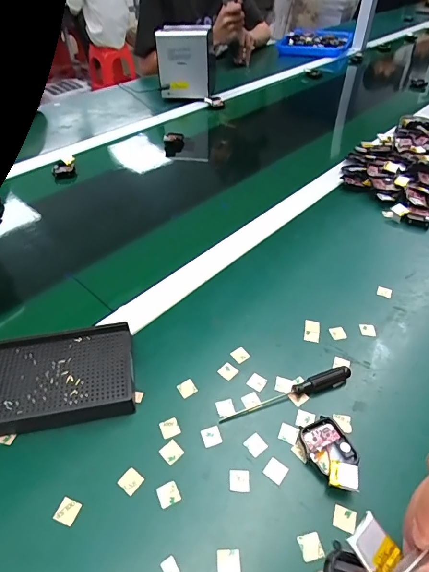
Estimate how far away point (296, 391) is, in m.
0.333
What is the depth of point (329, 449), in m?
0.293
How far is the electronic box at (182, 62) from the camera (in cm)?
93.8
